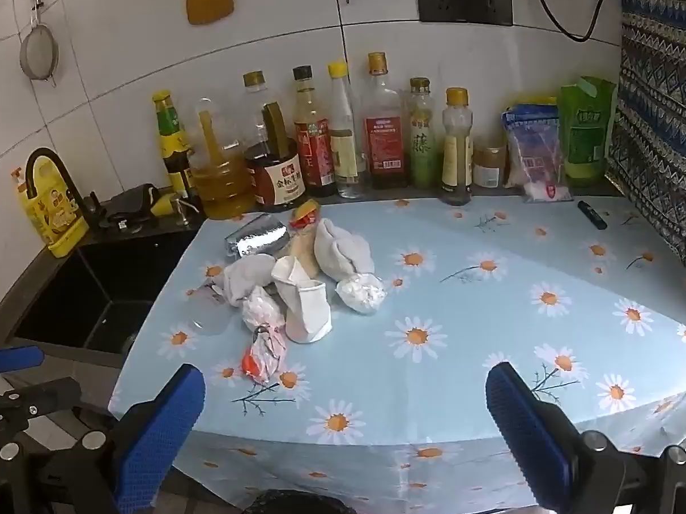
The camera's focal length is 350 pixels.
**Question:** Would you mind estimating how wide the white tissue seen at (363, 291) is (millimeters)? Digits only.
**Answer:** 52

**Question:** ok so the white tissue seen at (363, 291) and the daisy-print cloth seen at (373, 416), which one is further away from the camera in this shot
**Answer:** white tissue

